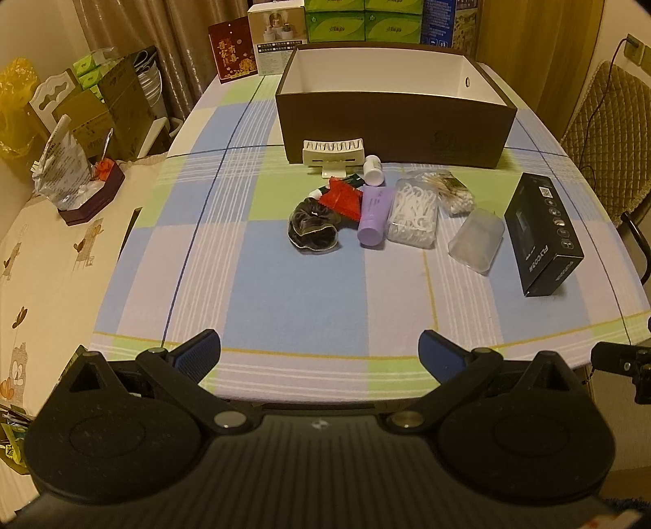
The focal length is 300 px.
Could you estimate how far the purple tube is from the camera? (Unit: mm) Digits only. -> 365
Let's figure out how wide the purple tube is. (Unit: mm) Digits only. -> 31
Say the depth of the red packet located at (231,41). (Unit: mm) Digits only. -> 561
